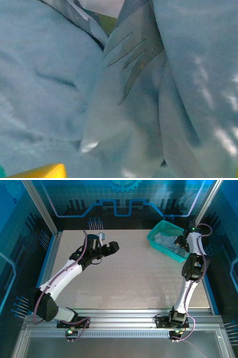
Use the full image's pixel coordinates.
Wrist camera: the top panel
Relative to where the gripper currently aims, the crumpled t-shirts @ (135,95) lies 8 millimeters left and 17 millimeters up.
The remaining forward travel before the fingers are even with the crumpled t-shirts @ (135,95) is 39 millimeters.
